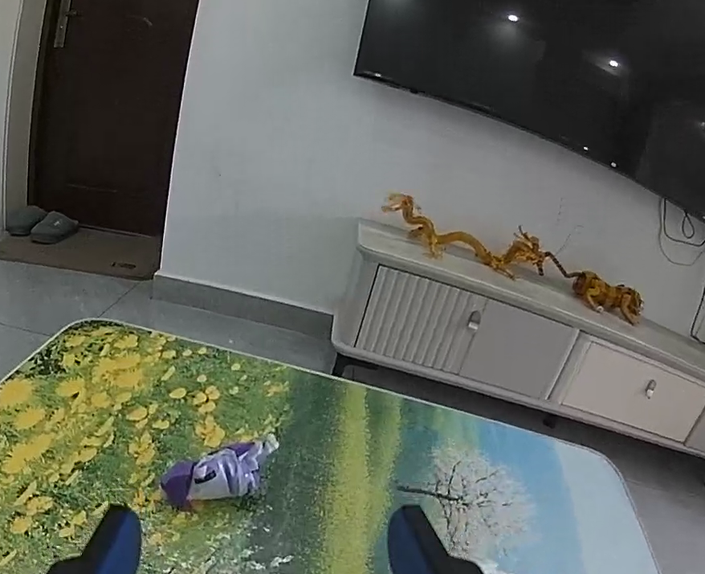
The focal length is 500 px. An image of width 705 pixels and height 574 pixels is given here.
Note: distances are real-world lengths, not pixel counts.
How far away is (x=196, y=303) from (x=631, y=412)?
1.453m

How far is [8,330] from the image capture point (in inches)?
46.77

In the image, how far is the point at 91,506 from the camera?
9.71 inches

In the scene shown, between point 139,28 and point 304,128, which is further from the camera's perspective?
point 139,28

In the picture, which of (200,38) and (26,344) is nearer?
(26,344)

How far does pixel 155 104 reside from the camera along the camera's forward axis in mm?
1936

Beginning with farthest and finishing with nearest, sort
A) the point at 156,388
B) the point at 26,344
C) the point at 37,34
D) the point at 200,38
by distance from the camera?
the point at 37,34 > the point at 200,38 > the point at 26,344 > the point at 156,388

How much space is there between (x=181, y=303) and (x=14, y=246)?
0.903 meters

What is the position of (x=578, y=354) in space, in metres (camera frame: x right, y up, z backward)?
(0.639, -0.160, -1.274)

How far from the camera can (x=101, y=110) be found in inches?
76.73

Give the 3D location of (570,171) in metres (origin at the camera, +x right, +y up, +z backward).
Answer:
(0.676, 0.375, -1.394)

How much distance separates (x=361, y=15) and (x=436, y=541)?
4.757 ft

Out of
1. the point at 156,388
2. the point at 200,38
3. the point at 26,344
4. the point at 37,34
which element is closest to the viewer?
the point at 156,388

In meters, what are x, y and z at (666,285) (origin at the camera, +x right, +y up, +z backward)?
(1.121, 0.063, -1.499)

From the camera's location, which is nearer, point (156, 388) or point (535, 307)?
point (156, 388)

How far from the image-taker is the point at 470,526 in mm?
324

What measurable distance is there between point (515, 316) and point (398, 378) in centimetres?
41.3

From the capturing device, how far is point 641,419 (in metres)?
1.336

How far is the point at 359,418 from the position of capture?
416 mm

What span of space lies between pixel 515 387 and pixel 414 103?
837 millimetres

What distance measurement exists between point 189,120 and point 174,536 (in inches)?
54.45

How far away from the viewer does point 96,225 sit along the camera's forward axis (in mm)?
2126

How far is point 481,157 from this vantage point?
1.395 metres
